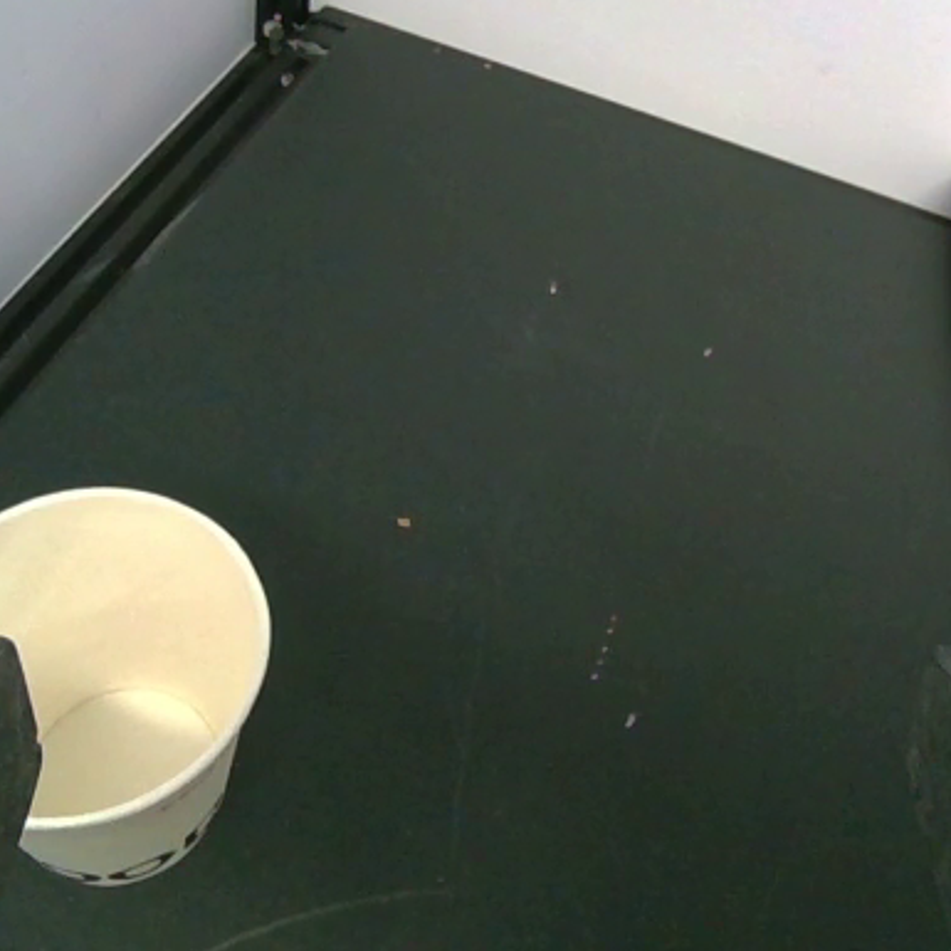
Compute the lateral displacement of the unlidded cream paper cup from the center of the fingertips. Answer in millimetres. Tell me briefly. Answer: For the unlidded cream paper cup: 103 millimeters left.
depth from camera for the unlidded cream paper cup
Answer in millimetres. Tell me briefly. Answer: Depth: 285 millimeters.
